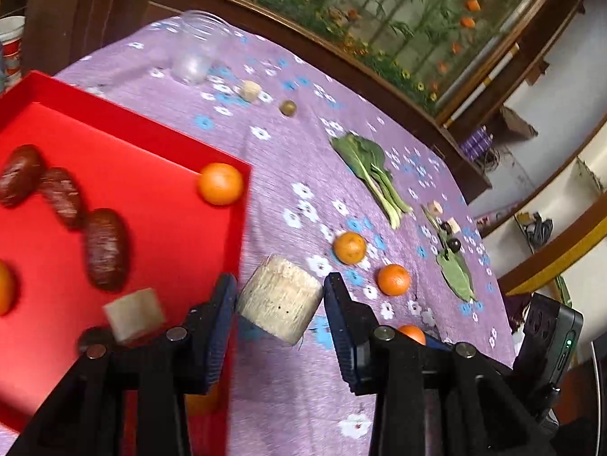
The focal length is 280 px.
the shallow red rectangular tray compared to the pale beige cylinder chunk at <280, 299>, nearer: The pale beige cylinder chunk
